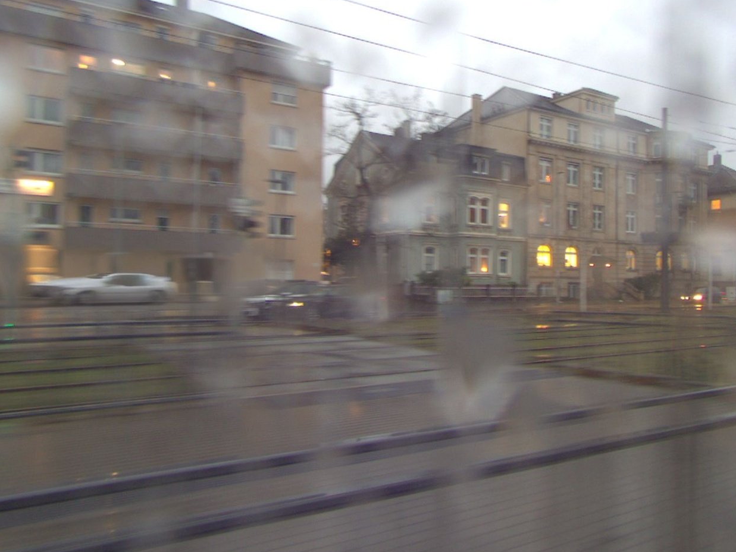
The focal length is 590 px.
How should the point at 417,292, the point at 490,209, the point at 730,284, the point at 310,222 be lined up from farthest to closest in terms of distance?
the point at 730,284 → the point at 490,209 → the point at 417,292 → the point at 310,222

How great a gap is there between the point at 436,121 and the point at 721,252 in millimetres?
75524

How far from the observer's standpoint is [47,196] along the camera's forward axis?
32583 millimetres

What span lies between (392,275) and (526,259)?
13.2 m

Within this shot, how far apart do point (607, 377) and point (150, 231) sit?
98.9 ft

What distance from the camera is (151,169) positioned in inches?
1384

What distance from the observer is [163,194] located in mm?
34507

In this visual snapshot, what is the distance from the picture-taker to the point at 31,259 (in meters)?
35.8

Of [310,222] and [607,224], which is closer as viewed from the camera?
[310,222]

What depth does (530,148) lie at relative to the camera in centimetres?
5083

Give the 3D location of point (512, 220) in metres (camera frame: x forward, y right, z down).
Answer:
(49.92, 12.46, -4.56)

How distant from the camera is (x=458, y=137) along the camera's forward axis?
7.65 m

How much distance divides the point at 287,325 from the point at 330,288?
141 centimetres

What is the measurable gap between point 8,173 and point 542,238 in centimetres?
4017

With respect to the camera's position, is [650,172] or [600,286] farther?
[650,172]

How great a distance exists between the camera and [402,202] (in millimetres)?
44216

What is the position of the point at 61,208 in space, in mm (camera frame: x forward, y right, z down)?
(32883, -16932, -3621)

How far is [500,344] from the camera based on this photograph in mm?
13024

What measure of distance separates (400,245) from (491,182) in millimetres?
9422

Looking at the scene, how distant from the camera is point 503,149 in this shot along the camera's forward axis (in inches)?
2071

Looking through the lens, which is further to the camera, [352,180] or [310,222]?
[352,180]

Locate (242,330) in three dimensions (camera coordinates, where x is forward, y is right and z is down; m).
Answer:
(14.87, -3.14, 1.32)

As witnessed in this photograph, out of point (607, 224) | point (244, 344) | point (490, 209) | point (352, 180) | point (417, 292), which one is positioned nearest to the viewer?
point (244, 344)
